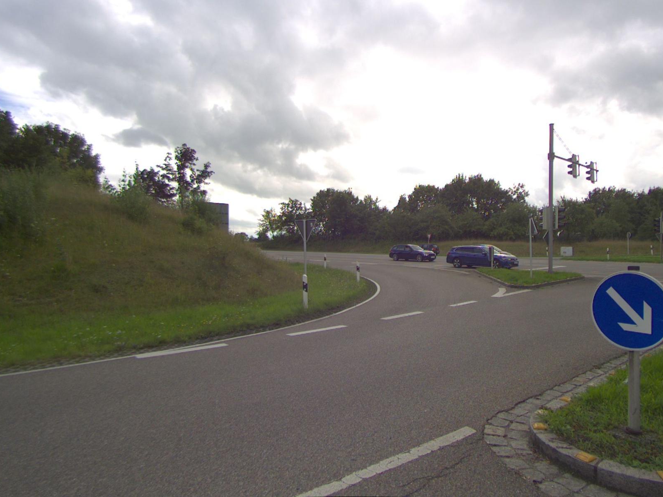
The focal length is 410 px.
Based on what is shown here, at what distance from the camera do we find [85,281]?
38.1ft

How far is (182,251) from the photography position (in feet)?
52.3

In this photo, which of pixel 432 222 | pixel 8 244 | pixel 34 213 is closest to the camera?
pixel 8 244

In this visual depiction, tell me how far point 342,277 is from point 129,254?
10.3 meters

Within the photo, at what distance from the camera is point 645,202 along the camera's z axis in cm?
5676

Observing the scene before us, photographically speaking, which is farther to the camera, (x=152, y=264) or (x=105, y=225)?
(x=105, y=225)

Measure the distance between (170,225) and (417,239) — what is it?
49162 mm

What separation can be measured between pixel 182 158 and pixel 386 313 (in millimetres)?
26741

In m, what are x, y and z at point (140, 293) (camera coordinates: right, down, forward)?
(-5.47, 1.23, 12.11)

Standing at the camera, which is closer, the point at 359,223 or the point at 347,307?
the point at 347,307

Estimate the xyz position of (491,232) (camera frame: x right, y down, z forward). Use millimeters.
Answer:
(28748, -2835, 71721)

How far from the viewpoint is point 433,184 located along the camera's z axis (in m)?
77.0

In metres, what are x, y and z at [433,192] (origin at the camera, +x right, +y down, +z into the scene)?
(19.18, -10.05, 75.47)

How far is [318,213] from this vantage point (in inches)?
3072

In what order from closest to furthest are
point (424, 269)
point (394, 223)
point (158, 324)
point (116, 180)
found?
point (158, 324)
point (116, 180)
point (424, 269)
point (394, 223)

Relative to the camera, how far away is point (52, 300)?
10.3m

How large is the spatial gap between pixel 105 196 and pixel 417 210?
51.4m

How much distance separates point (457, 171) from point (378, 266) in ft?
179

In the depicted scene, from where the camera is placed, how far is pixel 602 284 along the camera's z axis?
325 centimetres

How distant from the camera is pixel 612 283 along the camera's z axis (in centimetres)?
318

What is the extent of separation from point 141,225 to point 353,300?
346 inches

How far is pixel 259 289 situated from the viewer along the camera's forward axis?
1591 centimetres
